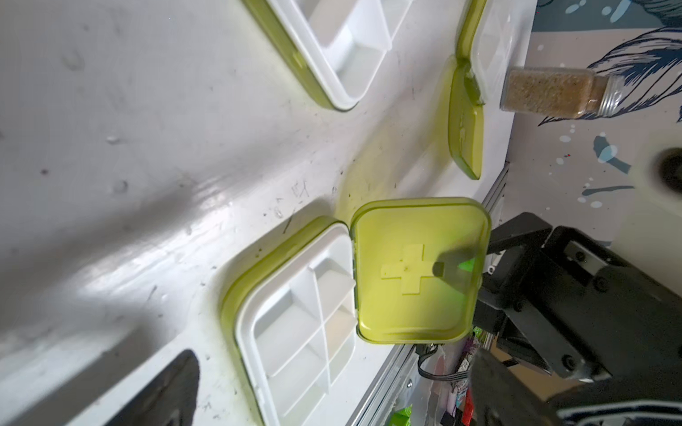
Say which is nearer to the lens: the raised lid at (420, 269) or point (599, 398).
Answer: Point (599, 398).
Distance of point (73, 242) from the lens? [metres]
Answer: Approx. 0.073 m.
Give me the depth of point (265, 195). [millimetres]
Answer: Approx. 119 mm.
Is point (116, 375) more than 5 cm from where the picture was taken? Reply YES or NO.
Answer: YES.
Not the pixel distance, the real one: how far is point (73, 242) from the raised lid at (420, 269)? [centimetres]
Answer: Approx. 14.4 cm.
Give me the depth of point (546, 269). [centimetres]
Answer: Approx. 20.5 cm.
